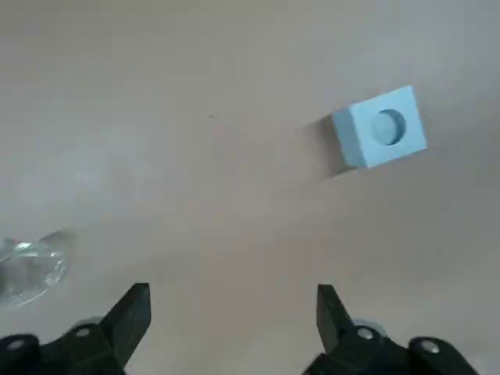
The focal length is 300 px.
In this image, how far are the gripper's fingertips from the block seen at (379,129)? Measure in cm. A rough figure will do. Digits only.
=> 36
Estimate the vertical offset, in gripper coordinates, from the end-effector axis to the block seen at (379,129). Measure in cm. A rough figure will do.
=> 10 up
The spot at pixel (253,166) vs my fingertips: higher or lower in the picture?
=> higher
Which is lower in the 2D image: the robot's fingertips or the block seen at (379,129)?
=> the robot's fingertips
